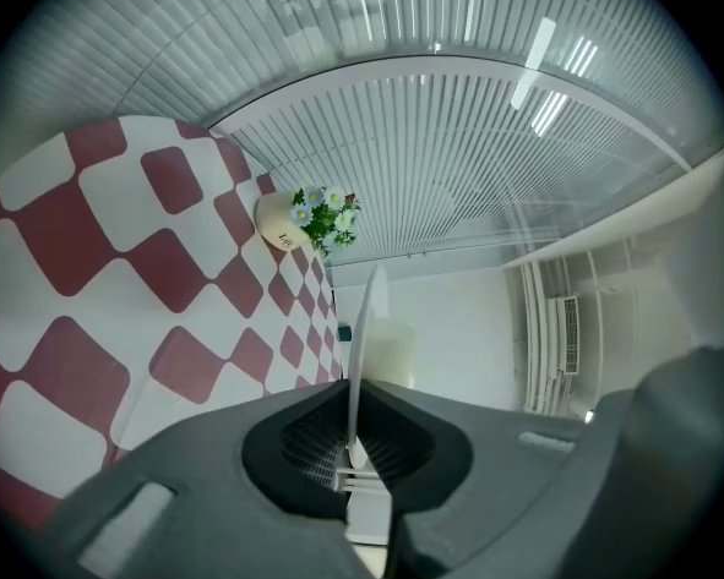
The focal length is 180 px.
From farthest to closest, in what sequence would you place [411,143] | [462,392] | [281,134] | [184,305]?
[462,392] > [411,143] > [281,134] > [184,305]

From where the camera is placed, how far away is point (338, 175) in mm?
443

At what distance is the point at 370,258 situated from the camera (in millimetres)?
1180

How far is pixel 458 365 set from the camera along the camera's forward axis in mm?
2125

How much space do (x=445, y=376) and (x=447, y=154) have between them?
96.25 inches

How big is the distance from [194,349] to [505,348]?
2.899 meters

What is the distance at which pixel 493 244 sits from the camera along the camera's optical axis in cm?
107.5

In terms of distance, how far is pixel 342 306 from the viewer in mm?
2374

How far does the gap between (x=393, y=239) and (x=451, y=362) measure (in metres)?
1.983

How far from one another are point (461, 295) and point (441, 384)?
3.881 ft

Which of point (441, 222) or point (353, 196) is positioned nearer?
point (353, 196)

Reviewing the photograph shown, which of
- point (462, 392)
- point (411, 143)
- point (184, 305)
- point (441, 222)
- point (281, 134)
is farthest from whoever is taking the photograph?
point (462, 392)

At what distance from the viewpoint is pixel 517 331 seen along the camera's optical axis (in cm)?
202.5

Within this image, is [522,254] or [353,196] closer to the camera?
[353,196]

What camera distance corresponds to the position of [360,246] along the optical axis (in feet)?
3.142

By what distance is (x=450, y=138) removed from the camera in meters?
0.322

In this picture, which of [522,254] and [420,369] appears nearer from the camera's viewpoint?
[522,254]

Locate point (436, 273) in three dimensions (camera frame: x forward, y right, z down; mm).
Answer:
(2030, 853, -184)

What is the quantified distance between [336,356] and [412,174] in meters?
0.612

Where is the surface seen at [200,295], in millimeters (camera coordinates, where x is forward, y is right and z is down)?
(179, -195, 6)

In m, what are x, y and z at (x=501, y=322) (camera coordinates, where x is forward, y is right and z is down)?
(2.072, 1.821, 0.421)

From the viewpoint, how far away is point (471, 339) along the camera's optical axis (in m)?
2.122

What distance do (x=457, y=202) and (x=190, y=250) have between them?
2.431 ft
